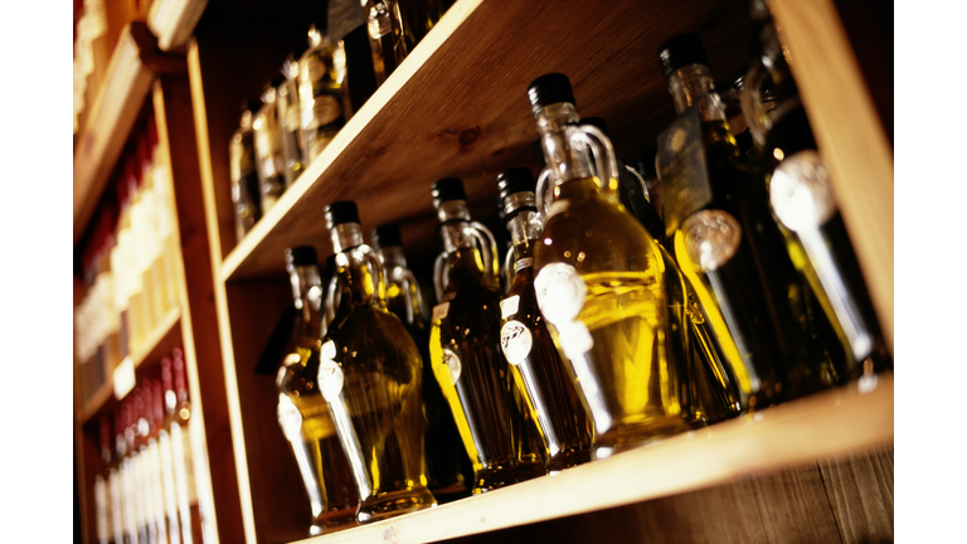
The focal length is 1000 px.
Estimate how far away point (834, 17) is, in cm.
52.9
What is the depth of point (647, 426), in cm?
67.2
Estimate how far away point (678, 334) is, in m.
0.71
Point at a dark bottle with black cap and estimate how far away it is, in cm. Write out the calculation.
Location: (603, 286)
Opposite edges: (547, 74), (645, 441)
Size in the image = √((645 - 547)² + (441 - 74)²) = 380 px
Actual size ≈ 26.1 cm
Distance = focal length × actual size / size in the image = 1000 × 26.1 / 380 = 68.7 cm
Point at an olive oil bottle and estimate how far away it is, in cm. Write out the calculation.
Location: (372, 380)
Opposite edges: (341, 202), (394, 514)
Size in the image = √((394 - 341)² + (514 - 202)²) = 316 px
Actual size ≈ 29.0 cm
Distance = focal length × actual size / size in the image = 1000 × 29.0 / 316 = 91.8 cm
